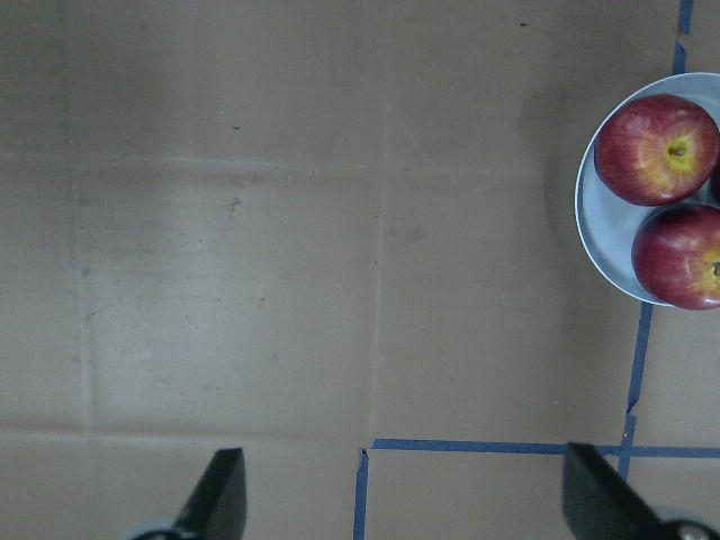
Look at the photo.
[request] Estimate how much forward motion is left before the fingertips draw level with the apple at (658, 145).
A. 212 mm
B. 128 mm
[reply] A
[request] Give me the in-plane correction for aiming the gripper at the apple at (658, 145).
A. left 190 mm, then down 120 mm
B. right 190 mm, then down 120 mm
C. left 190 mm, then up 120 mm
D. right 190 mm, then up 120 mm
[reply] D
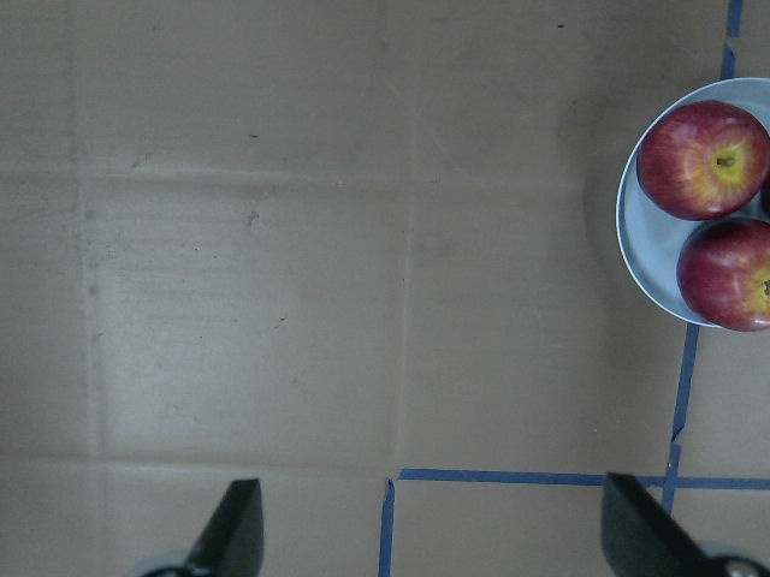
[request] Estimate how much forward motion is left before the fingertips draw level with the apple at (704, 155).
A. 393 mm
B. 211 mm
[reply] B
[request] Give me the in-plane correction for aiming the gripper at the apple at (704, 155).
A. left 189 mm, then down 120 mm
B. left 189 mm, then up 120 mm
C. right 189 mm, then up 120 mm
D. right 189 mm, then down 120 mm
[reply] C
